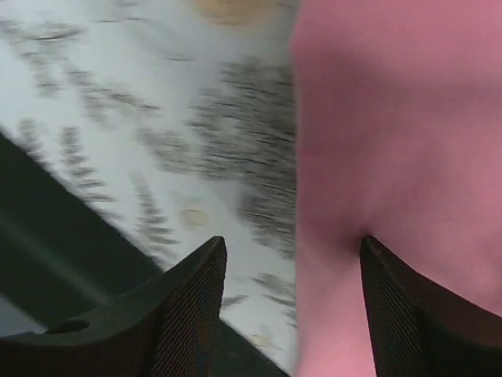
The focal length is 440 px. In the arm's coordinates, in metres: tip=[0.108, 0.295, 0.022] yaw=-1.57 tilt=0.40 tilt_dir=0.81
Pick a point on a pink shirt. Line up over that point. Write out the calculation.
Pink shirt: pixel (473, 84)
Going straight down, the gripper lands at: (299, 230)
Offset right in the picture ≈ 0.047 m
Offset up in the picture ≈ 0.060 m
Picture right, in the arm's axes = (cos(yaw), sin(yaw)) = (cos(-1.57), sin(-1.57)) = (0.001, -1.000)
Picture up, in the arm's axes = (-sin(yaw), cos(yaw)) = (1.000, 0.001)
Move = offset right × picture right + offset up × picture up = 0.047 × (0.001, -1.000) + 0.060 × (1.000, 0.001) = (0.060, -0.047) m
New position = tip + move = (0.108, 0.295) + (0.060, -0.047) = (0.168, 0.248) m
Distance to move = √(0.060² + (-0.047)²) = 0.076 m
Already lined up (within 0.02 m)? 0.076 ≥ 0.02, so no
